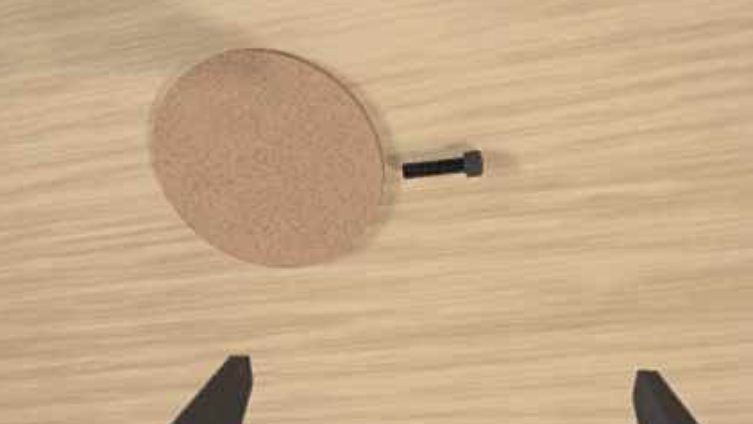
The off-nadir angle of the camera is 30 degrees.
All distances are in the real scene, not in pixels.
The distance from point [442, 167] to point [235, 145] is 3 inches.
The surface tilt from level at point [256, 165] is 0 degrees.
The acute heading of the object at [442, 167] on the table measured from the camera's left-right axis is 12 degrees.
